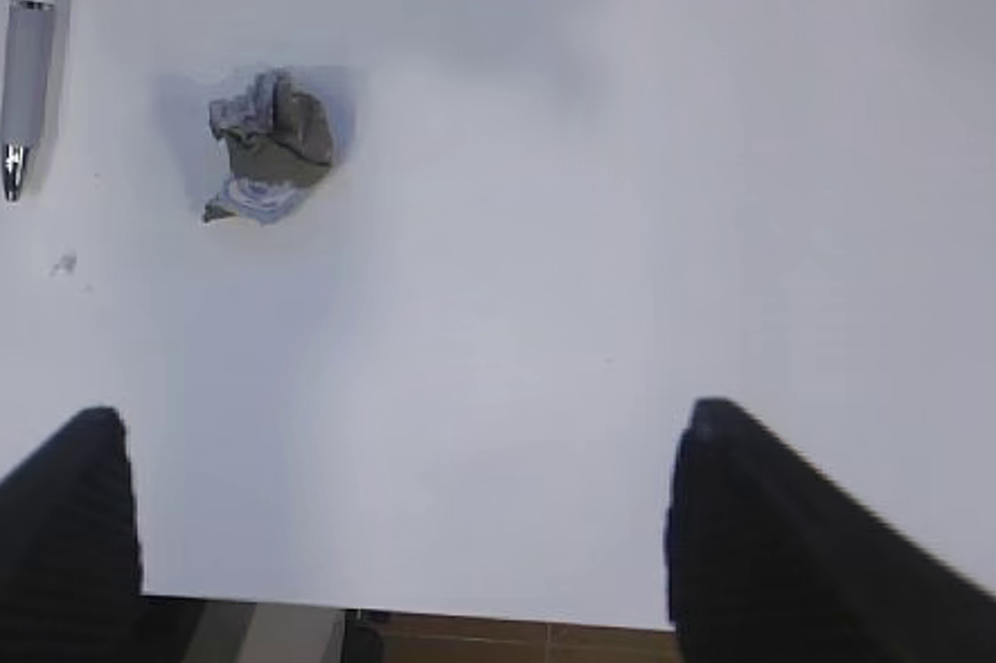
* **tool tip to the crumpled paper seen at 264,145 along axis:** 172 millimetres
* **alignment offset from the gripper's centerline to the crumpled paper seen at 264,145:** left: 31 millimetres, then down: 33 millimetres
